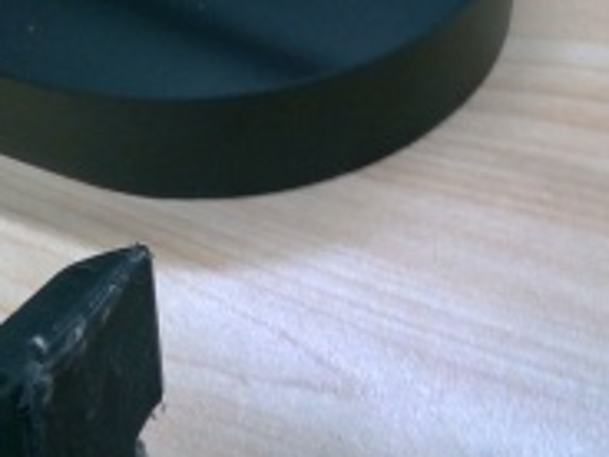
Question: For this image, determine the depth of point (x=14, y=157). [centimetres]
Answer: Depth: 17.3 centimetres.

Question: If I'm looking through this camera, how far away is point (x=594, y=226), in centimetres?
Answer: That's 14.8 centimetres.

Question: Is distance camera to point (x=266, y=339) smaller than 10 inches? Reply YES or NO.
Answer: YES

